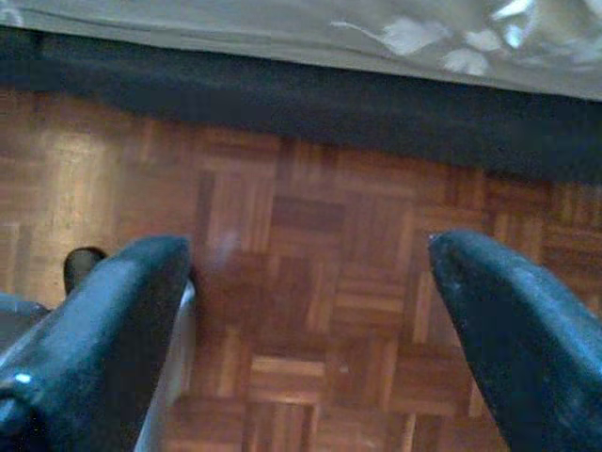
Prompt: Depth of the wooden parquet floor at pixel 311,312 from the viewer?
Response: 688 mm, roughly.

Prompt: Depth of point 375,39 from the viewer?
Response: 334 mm, roughly.

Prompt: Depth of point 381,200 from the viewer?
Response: 702 mm, roughly.

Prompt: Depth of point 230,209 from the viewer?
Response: 656 mm, roughly.

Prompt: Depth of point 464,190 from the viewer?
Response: 724 mm, roughly.

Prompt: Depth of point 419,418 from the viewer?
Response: 729 mm, roughly.

